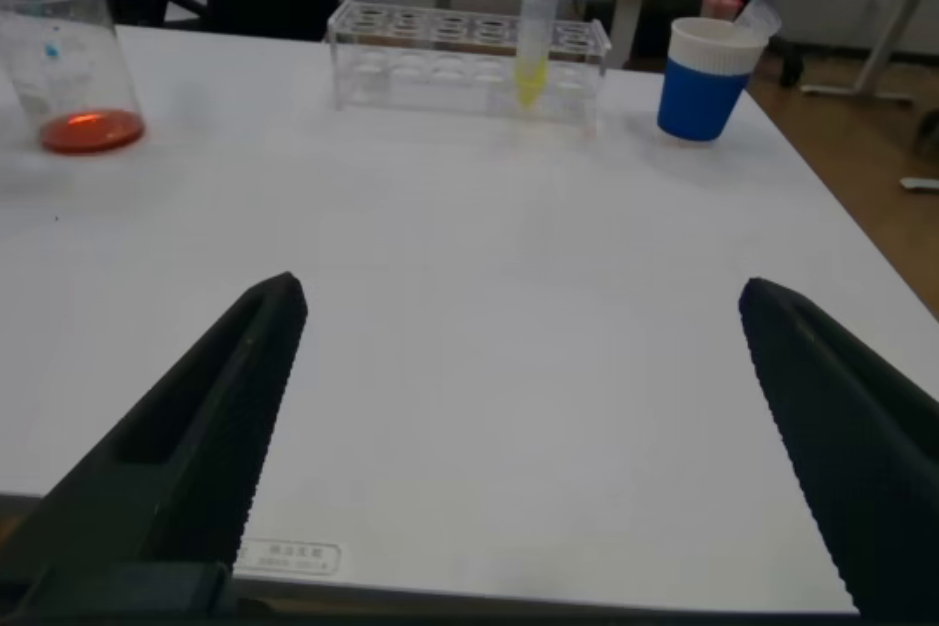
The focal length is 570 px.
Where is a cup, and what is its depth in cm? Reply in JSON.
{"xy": [719, 46], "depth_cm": 43.8}
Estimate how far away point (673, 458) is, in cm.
25.9
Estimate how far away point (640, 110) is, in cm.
56.0
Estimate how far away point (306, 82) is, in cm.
56.1
